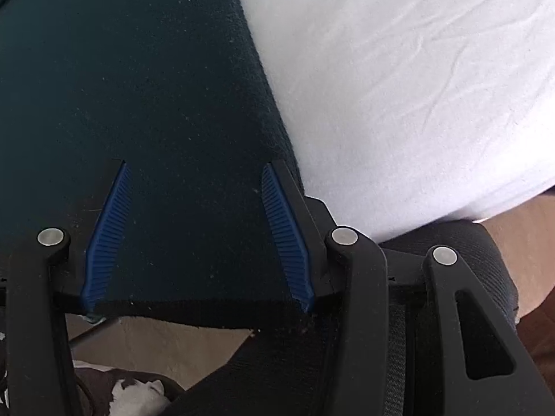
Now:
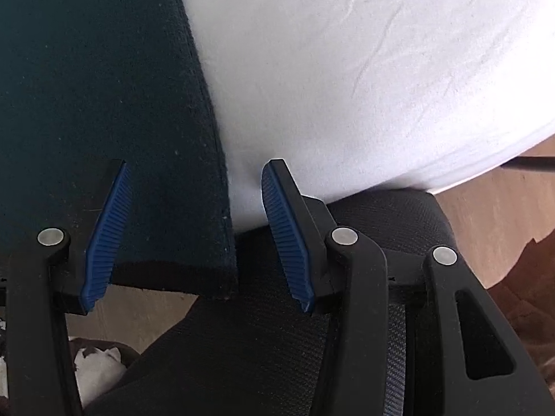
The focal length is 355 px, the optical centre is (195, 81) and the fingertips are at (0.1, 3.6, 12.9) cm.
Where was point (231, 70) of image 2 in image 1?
[305, 110]
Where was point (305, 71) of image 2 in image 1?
[377, 108]
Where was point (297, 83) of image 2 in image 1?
[369, 119]
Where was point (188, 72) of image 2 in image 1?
[266, 111]
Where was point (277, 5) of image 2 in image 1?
[348, 44]
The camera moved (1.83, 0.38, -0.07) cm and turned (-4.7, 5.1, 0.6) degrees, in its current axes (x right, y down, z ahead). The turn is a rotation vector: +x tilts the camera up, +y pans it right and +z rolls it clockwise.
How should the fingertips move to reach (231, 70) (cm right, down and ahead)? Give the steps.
In image 1: (305, 110)
Lens distortion: too large to triangulate
Estimated depth ≈ 15.2 cm
Right of the camera = (x - centre x) × depth / focal length = (231 - 195) × 15.2 / 355 = 1.5 cm
Down from the camera = (y - centre y) × depth / focal length = (70 - 81) × 15.2 / 355 = -0.5 cm
Offset = (right, down, depth) - fingertips = (1.5, -0.5, 15.2) - (0.1, 3.6, 12.9) = (1.4, -4.1, 2.3) cm
Would closing now pinch that exact spot? no
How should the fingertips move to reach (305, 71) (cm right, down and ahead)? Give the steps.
In image 1: (377, 108)
Lens distortion: too large to triangulate
Estimated depth ≈ 13.7 cm
Right of the camera ≈ 4.4 cm
Down from the camera ≈ -0.4 cm
Offset = (right, down, depth) - fingertips = (4.4, -0.4, 13.7) - (0.1, 3.6, 12.9) = (4.3, -4.0, 0.8) cm
Would closing now pinch that exact spot? no
